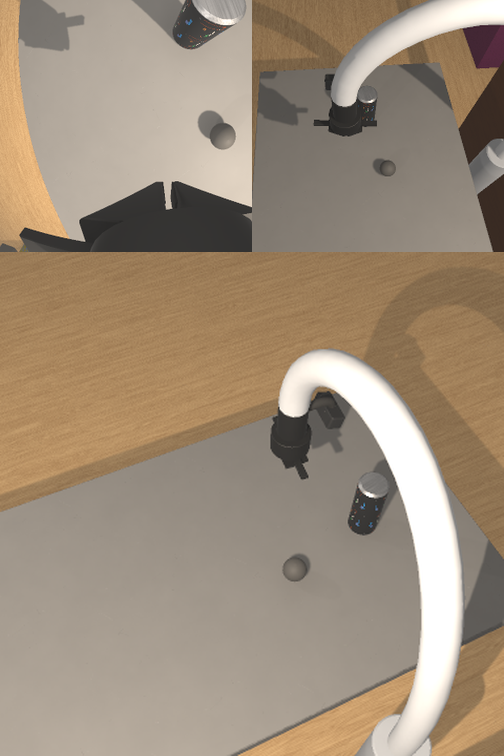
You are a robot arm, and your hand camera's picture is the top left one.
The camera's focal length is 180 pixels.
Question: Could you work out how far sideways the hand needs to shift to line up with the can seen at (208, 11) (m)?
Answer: 0.037 m to the right

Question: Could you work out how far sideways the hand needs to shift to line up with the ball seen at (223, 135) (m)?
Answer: 0.096 m to the right

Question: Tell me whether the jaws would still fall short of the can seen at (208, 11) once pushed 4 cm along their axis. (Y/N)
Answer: Y

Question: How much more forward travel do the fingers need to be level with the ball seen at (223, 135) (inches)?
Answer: 5.7 in

